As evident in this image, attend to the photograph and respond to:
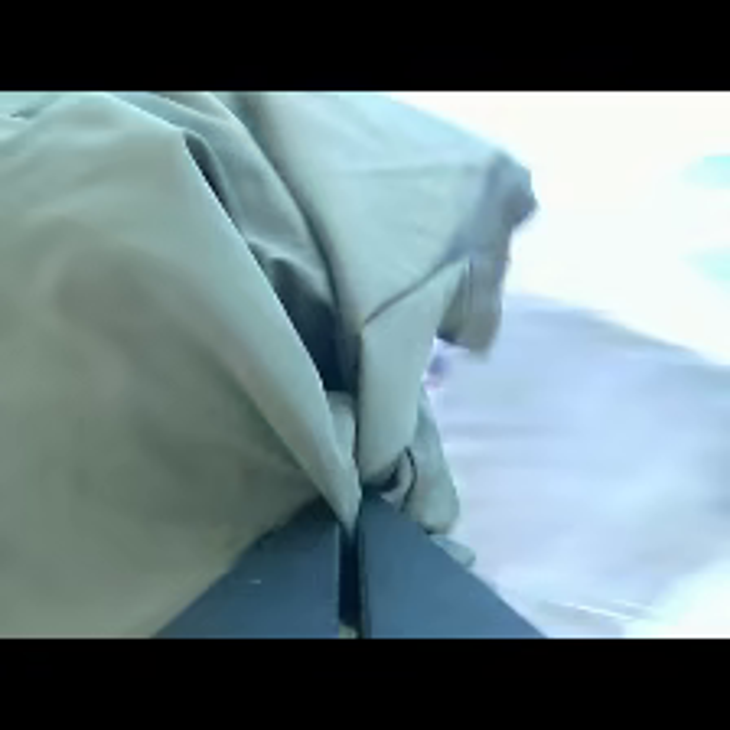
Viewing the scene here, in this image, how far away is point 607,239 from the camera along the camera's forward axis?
0.441 meters

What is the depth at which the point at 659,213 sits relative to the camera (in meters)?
0.444

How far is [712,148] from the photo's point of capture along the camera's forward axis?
1.469ft

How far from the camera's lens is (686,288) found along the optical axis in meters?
0.432

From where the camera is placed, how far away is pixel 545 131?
0.453m

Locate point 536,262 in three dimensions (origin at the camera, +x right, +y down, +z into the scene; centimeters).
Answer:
(11.0, -6.5, 44.0)

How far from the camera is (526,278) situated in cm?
43.7

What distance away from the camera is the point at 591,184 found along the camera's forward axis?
0.448 metres

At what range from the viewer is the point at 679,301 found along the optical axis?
16.95 inches

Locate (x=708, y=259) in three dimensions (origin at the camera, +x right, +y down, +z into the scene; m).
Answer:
(0.206, -0.066, 0.436)

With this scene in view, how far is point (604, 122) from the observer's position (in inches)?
17.81

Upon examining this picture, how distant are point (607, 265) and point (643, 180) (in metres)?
0.056

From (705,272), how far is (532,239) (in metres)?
0.096

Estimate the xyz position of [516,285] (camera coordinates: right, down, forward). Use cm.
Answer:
(9.8, -5.2, 43.7)

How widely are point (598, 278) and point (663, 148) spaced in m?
0.088
